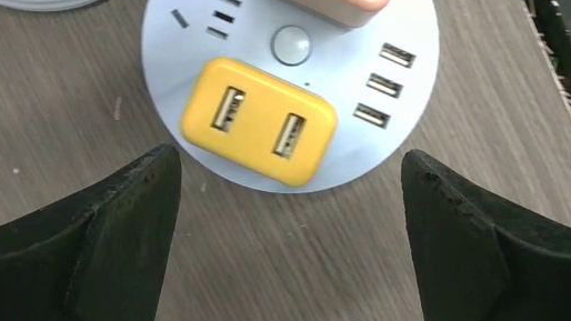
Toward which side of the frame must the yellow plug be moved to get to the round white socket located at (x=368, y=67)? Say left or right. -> right
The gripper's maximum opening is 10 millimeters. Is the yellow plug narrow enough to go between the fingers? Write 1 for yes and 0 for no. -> 0
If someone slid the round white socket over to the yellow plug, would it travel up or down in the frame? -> down
